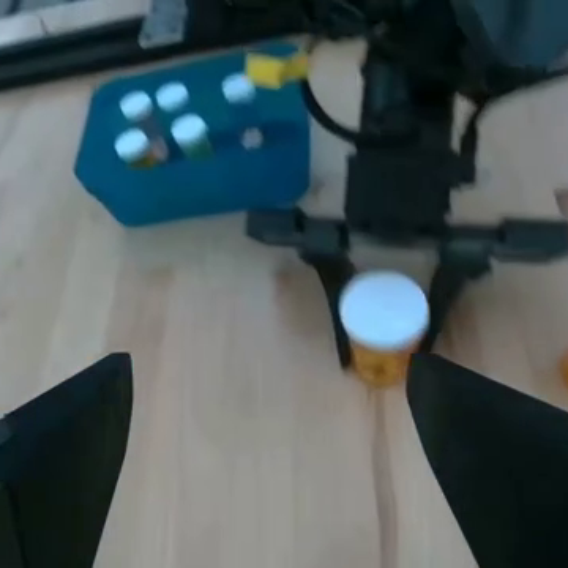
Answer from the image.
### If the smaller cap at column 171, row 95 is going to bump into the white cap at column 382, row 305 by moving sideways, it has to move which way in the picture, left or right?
Right

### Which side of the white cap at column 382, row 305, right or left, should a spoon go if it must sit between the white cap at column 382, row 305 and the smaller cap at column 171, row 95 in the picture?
Left

